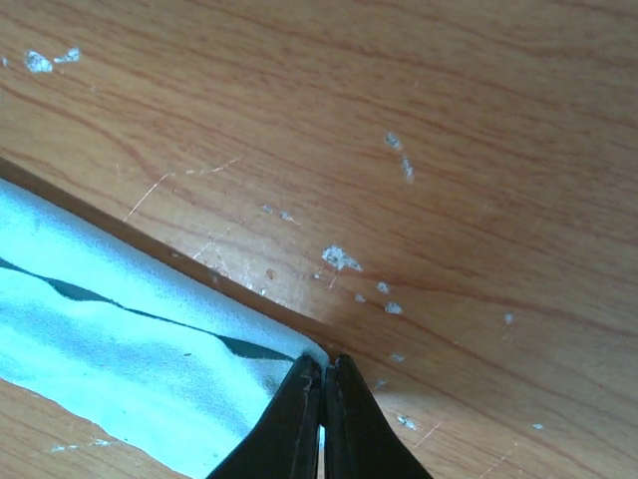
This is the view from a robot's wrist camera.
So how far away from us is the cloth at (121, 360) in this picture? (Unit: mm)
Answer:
106 mm
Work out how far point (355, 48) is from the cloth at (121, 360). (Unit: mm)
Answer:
98 mm
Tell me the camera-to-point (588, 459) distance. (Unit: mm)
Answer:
88 mm
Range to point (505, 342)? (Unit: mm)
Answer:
84 mm
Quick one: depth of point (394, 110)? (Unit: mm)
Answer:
75 mm
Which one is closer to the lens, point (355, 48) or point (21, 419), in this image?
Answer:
Point (355, 48)
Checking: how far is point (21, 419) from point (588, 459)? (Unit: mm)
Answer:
168 mm
